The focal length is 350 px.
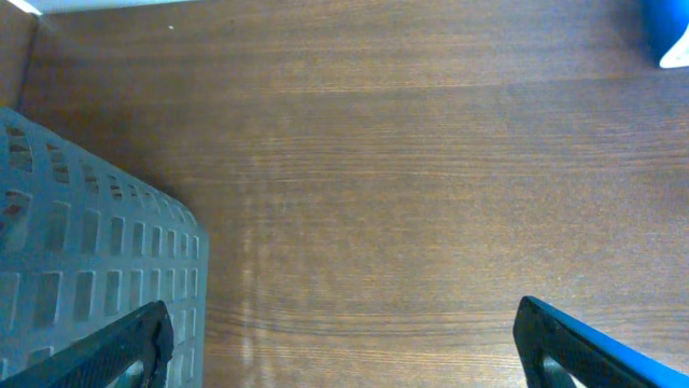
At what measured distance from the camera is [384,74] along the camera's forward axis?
41.6 centimetres

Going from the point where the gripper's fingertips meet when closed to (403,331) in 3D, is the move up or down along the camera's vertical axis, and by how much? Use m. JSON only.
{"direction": "down", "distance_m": 0.105}

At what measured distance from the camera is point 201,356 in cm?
37.0

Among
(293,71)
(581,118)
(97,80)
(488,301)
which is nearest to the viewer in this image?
(488,301)

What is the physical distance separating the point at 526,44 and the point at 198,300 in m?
0.463

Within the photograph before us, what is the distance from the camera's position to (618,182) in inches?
14.05

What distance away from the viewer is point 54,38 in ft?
1.614

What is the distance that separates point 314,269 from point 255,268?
0.220ft

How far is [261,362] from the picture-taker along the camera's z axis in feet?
1.200

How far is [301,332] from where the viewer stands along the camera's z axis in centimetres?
36.7

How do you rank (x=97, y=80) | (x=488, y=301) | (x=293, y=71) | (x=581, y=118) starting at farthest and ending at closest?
(x=97, y=80) > (x=293, y=71) > (x=581, y=118) > (x=488, y=301)

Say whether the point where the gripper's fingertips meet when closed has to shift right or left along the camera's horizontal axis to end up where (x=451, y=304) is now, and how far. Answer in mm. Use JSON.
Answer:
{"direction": "right", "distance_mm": 108}

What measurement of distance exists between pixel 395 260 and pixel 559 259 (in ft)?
0.538

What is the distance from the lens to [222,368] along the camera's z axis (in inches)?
14.56

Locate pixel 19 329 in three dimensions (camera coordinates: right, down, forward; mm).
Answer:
(-151, 62, 160)

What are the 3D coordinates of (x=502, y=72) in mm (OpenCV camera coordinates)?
(179, -139, 397)

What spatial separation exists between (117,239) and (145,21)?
0.386 meters

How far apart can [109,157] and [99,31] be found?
0.192 meters

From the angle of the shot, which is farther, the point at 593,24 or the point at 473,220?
the point at 593,24

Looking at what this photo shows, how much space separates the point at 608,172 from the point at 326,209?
11.78 inches

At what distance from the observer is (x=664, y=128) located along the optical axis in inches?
14.25

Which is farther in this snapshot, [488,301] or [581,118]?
[581,118]

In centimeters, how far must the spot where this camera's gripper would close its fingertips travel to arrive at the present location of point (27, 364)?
16.9

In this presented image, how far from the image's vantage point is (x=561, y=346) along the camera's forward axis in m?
0.072

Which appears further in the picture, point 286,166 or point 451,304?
point 286,166

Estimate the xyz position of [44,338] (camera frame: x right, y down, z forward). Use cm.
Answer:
(-15.1, 7.2, 17.3)

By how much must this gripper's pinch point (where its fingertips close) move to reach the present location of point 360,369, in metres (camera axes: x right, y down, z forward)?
(0.016, 0.142, 0.257)
